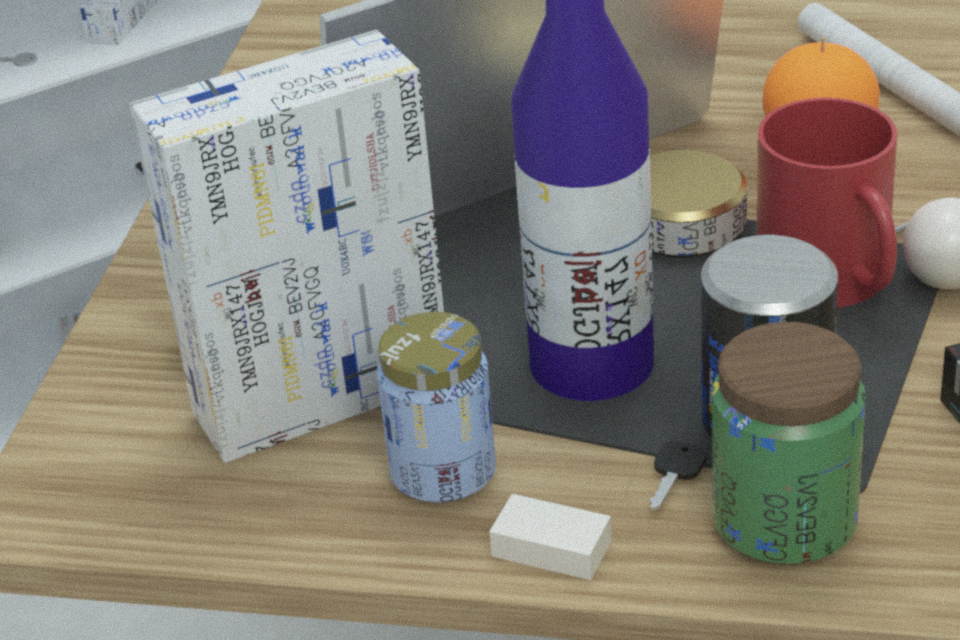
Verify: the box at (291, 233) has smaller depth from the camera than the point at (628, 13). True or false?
true
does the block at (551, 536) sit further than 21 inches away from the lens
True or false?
true
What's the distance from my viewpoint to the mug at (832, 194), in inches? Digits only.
45.8
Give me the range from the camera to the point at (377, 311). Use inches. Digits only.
44.3
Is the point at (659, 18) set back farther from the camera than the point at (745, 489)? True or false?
true
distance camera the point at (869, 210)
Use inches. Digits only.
46.3
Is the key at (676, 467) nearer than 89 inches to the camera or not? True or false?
true
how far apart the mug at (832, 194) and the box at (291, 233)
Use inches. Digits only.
13.0
